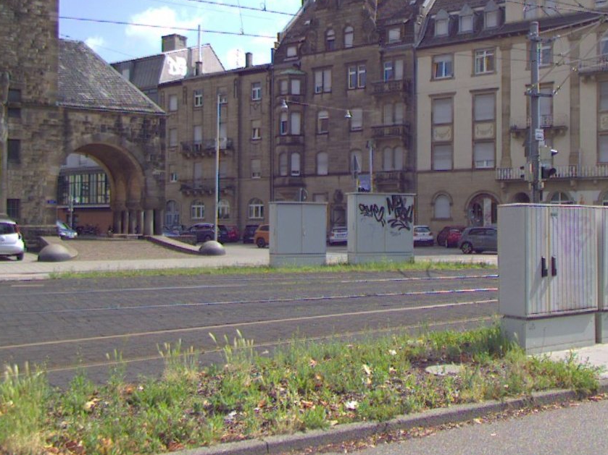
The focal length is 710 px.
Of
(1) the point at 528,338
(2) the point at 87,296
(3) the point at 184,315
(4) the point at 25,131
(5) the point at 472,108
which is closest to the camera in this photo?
(1) the point at 528,338

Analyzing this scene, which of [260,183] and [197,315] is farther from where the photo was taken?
[260,183]

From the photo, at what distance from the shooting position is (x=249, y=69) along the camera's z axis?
2684 inches

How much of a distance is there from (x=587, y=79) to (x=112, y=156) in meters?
33.1

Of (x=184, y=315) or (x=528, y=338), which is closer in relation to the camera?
(x=528, y=338)

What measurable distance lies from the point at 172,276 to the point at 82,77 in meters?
23.8

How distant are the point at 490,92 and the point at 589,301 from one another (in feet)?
162

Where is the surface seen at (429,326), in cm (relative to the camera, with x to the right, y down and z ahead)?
(136, 103, 772)

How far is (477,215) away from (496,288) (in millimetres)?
52698

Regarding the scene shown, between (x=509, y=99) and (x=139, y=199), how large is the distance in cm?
3018

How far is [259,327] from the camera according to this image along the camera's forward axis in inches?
335

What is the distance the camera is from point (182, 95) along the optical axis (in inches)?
2868

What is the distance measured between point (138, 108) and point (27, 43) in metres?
5.85

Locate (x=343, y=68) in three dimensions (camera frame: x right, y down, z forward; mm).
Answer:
(3429, -13408, 62173)

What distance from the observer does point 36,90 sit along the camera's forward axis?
34.0 m

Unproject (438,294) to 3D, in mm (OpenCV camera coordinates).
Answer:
(2339, 1108, 12431)

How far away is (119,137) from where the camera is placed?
36.1m

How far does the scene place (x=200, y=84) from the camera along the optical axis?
71371mm

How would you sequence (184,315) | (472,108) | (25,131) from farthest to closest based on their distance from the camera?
(472,108)
(25,131)
(184,315)

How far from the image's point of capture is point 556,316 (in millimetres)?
7269

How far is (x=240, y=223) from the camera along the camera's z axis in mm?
69027

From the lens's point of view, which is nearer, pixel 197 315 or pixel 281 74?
pixel 197 315

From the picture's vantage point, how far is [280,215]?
19772 millimetres
